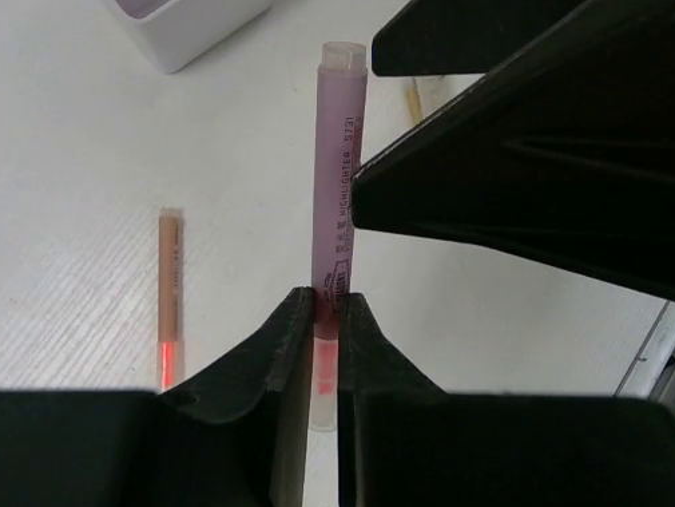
Seen from the camera, the point at (68, 2) lies at a depth of 32.5 centimeters.
Between the white worktop at pixel (43, 181) and the point at (460, 32), the one closer to the camera is the point at (460, 32).
From where the picture was taken, the point at (63, 137) is about 32.0 centimeters away.
